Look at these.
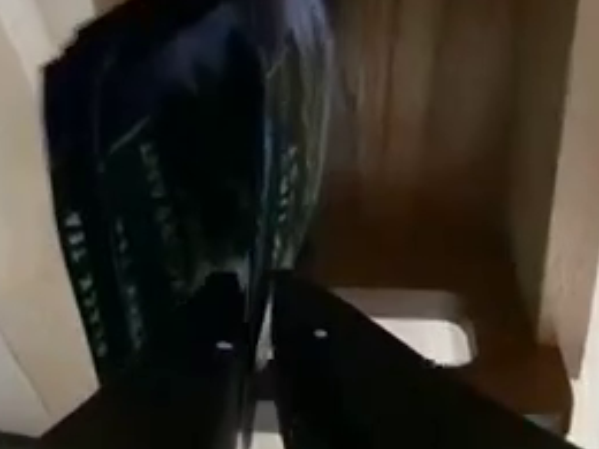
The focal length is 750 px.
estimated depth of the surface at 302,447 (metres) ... 0.090
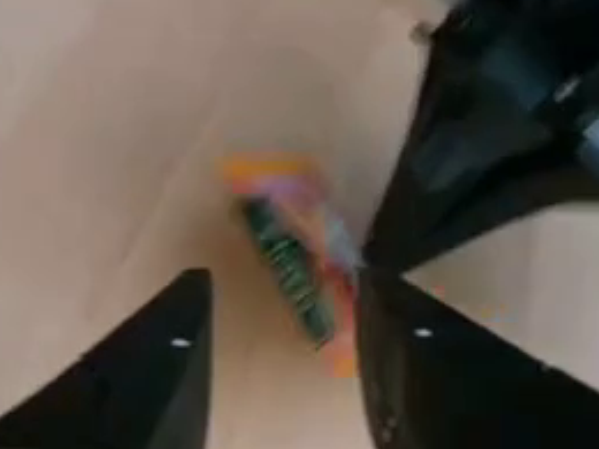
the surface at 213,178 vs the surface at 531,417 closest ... surface at 531,417
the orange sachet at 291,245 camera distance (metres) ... 0.240
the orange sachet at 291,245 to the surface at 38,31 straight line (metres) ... 0.104
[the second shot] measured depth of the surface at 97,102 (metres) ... 0.220
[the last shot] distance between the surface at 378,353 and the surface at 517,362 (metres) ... 0.015
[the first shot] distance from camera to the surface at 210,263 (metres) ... 0.108
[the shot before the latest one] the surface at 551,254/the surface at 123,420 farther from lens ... surface at 551,254
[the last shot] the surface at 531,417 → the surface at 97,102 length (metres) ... 0.181
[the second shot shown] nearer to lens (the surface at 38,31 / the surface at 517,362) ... surface at 517,362
